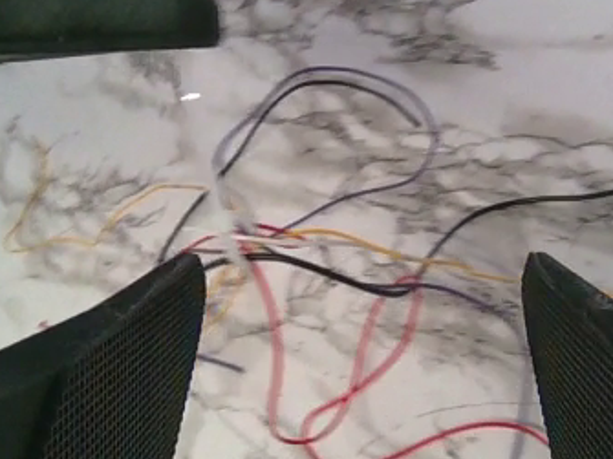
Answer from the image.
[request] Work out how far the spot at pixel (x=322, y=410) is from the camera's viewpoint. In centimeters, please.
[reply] 33.1 cm.
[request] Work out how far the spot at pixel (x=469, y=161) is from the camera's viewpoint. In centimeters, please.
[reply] 36.2 cm.
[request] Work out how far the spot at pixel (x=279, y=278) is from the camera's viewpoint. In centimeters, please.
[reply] 37.3 cm.
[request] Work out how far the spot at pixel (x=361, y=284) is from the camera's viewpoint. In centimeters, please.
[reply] 35.4 cm.
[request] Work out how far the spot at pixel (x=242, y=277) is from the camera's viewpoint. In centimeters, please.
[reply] 38.3 cm.
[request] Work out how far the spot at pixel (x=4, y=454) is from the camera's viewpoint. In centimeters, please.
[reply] 7.2 cm.
